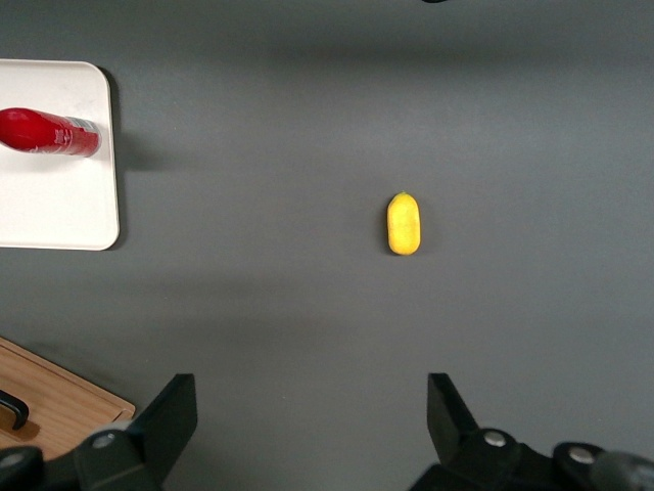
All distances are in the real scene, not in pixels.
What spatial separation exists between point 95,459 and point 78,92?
24.53 inches

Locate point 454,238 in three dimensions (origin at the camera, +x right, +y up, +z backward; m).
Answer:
(0.183, 0.011, -0.588)

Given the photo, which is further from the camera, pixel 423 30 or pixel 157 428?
pixel 423 30

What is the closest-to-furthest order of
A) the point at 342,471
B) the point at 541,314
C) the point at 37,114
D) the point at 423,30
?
1. the point at 37,114
2. the point at 423,30
3. the point at 541,314
4. the point at 342,471

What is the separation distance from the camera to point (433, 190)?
57.6 centimetres

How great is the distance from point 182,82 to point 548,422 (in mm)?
776

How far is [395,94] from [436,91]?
58mm

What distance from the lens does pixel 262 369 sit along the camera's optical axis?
2.067 ft

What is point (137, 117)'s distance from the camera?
0.564 m

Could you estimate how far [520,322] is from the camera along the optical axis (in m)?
0.610

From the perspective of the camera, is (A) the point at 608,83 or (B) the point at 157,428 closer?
(B) the point at 157,428

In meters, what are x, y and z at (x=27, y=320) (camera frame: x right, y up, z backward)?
(-0.486, -0.119, -0.621)

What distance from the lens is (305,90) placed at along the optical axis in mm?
554

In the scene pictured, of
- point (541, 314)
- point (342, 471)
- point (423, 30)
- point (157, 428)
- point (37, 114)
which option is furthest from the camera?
point (342, 471)

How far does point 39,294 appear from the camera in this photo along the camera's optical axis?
0.613 metres

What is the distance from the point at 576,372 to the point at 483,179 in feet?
1.145

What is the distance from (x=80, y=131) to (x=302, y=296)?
38.2cm

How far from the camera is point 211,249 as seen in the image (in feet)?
1.956

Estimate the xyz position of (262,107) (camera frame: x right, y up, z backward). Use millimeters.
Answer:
(-99, 196, -559)

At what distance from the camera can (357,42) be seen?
21.32 inches

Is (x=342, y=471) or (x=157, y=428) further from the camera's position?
(x=342, y=471)

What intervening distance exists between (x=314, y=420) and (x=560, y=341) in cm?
41.4

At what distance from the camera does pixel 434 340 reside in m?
0.617
